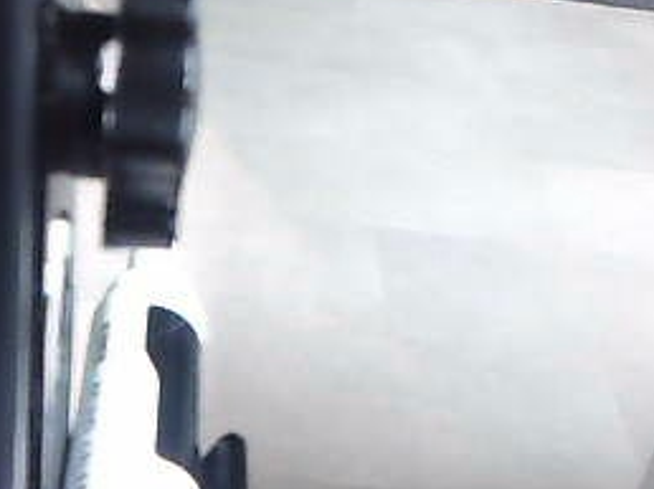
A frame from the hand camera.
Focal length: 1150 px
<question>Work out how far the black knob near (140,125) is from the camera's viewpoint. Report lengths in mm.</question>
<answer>~90 mm.</answer>
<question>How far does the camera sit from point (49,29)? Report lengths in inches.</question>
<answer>~3.3 in.</answer>
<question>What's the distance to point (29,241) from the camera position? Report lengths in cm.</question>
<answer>~8.6 cm.</answer>
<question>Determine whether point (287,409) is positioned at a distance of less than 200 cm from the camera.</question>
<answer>Yep.</answer>
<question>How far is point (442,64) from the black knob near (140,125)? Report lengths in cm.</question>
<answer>~245.6 cm.</answer>
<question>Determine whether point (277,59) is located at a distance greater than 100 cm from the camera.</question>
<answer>Yep.</answer>
